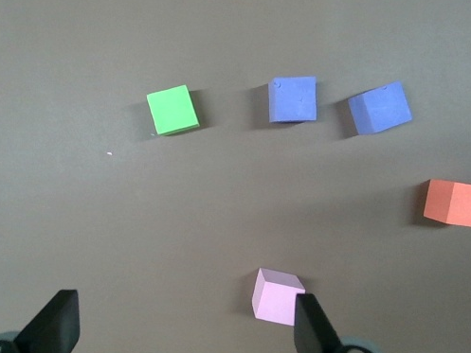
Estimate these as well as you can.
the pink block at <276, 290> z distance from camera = 54 centimetres.
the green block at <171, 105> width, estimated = 6 centimetres.
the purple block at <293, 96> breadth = 7 centimetres.
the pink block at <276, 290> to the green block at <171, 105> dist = 31 centimetres.
